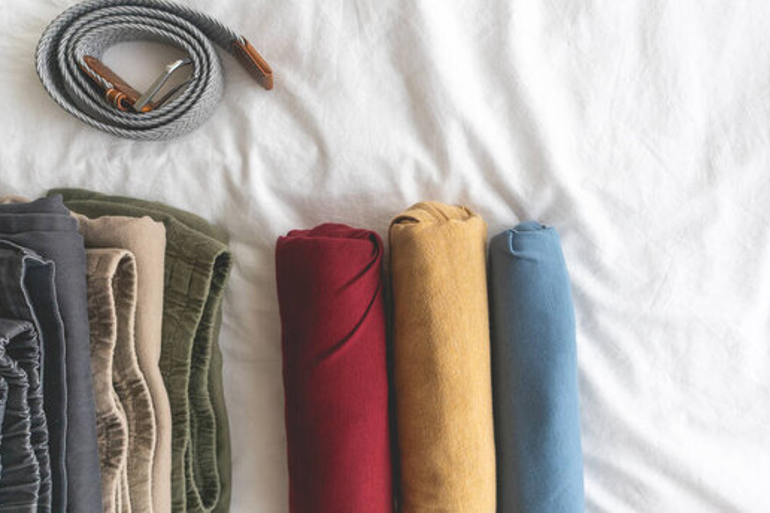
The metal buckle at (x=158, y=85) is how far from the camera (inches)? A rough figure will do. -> 20 inches
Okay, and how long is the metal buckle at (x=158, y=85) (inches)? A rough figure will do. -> 2 inches
